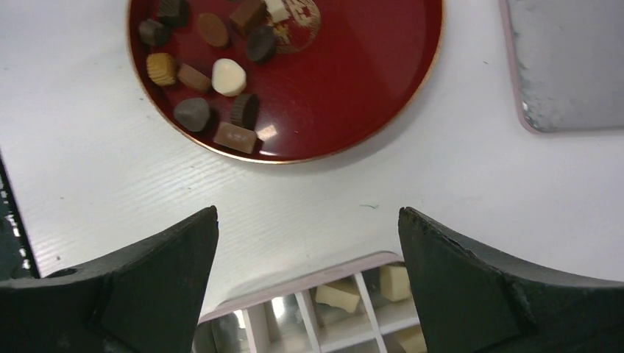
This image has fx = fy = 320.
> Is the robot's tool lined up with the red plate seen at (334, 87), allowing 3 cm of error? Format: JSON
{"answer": false}
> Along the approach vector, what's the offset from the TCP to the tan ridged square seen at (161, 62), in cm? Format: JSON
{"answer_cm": 18.6}
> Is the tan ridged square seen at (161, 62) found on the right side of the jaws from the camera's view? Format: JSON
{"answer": false}
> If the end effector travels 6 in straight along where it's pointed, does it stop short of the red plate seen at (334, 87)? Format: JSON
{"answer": true}
